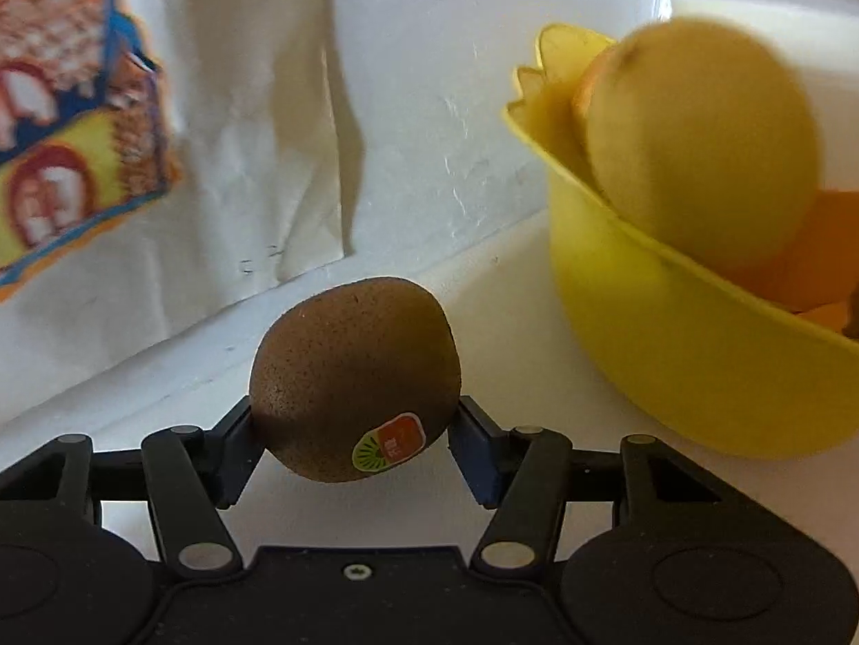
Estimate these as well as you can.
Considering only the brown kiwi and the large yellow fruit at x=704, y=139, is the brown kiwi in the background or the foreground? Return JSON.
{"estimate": "the background"}
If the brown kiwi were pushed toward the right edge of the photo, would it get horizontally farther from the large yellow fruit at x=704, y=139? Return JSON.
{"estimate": "no"}
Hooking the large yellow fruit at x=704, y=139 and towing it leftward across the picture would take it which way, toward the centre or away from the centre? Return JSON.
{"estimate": "toward the centre"}
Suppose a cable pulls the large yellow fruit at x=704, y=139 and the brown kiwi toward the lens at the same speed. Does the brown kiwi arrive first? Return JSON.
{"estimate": "no"}
